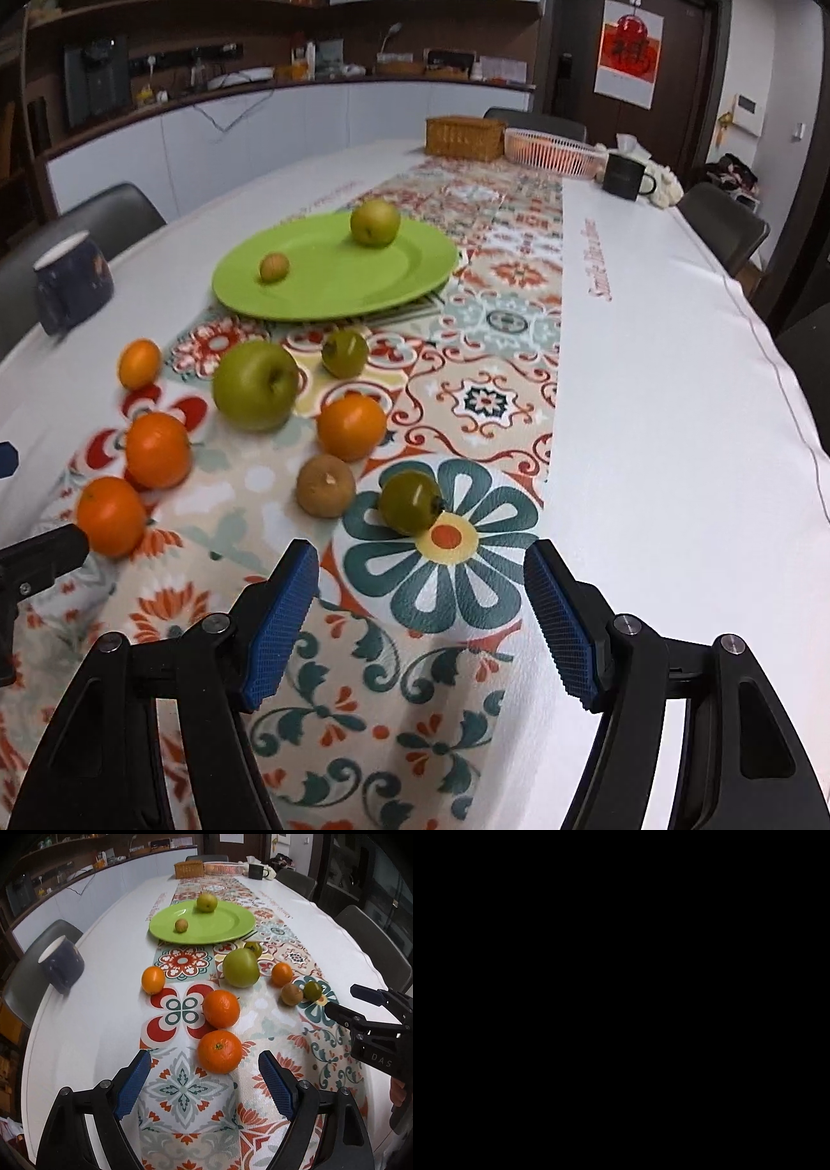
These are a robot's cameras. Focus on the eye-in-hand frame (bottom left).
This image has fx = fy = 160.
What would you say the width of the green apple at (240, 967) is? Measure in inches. about 1.7 inches
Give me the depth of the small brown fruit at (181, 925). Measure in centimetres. about 26.3 centimetres
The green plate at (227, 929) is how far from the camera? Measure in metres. about 0.279 metres
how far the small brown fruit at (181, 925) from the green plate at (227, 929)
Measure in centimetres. about 8.9 centimetres
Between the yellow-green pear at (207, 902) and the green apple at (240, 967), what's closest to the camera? the green apple
